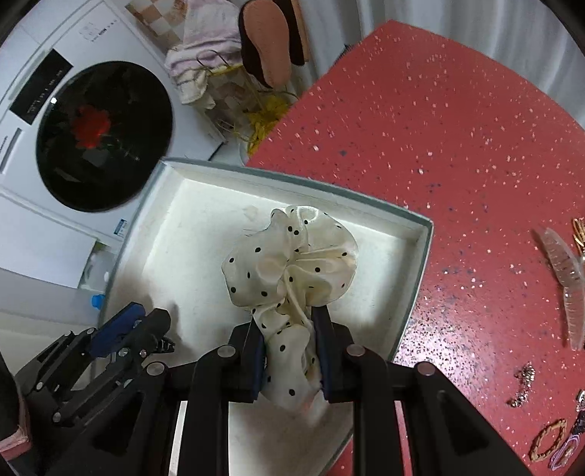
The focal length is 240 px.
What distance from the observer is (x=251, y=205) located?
0.566 ft

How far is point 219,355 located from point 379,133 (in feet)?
0.611

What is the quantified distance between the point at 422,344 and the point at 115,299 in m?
0.233

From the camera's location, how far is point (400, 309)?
0.385 feet

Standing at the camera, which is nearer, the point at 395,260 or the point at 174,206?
the point at 395,260

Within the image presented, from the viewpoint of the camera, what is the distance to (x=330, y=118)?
0.186 meters

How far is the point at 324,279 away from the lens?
103 millimetres

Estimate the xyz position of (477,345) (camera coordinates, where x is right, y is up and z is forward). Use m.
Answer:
(0.121, -0.068, 0.106)

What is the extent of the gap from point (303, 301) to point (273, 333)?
21 mm

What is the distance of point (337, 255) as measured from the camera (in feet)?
0.354

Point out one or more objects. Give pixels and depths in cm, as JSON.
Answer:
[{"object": "cream polka-dot scrunchie", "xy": [292, 262], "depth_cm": 10.8}, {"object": "red table", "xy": [468, 139], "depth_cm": 14.9}]

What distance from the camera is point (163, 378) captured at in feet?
0.191

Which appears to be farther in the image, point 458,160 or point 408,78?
point 408,78

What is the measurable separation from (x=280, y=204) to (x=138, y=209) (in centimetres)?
11.8

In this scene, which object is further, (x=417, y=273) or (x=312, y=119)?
(x=312, y=119)

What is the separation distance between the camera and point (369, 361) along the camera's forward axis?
0.070m

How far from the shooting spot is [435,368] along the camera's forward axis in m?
0.061

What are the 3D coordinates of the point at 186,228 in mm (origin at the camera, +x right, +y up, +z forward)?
(-88, 8, 183)
